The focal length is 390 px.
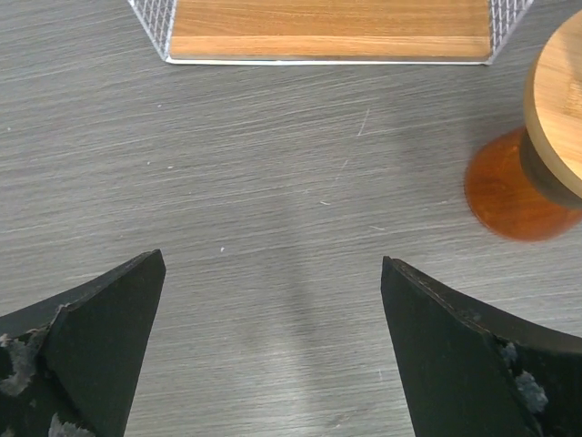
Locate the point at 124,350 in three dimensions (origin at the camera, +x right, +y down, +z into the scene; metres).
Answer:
(-0.049, 0.039, 0.113)

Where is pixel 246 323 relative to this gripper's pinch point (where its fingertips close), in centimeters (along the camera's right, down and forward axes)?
(-2.8, 6.9, 17.2)

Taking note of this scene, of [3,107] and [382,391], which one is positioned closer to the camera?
[382,391]

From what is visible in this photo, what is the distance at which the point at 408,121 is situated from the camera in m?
0.349

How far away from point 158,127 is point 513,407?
0.359 meters

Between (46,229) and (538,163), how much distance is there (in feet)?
1.284

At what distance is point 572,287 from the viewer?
0.311 m

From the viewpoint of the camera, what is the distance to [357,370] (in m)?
0.307

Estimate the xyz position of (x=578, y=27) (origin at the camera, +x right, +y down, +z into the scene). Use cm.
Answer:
(14.7, -9.7, 20.4)

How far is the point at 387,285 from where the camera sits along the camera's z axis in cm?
14.3

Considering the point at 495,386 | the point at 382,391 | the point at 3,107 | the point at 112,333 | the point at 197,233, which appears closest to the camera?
the point at 495,386

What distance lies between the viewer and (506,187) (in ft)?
0.922

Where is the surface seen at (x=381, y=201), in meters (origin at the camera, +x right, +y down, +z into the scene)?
(0.076, -0.014, 0.336)

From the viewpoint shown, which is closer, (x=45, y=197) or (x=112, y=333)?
(x=112, y=333)

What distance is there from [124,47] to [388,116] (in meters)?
0.270

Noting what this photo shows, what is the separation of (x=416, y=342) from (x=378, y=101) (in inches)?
11.15

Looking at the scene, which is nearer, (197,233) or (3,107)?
(197,233)

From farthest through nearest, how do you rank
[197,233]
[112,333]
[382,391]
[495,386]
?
[197,233] → [382,391] → [112,333] → [495,386]

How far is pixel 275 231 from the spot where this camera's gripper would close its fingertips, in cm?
18.7

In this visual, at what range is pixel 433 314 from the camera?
0.335 ft

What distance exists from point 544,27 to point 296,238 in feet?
0.965

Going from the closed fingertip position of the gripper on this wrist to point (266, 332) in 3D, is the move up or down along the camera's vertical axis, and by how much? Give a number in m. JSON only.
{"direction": "down", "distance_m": 0.075}

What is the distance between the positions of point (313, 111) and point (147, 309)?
0.267m

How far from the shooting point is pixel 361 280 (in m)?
0.322

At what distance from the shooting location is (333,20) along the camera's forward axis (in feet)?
1.189

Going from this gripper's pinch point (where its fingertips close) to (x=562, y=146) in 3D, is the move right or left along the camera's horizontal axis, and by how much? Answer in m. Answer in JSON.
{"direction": "right", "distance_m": 0.138}

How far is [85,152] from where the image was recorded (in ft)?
1.199
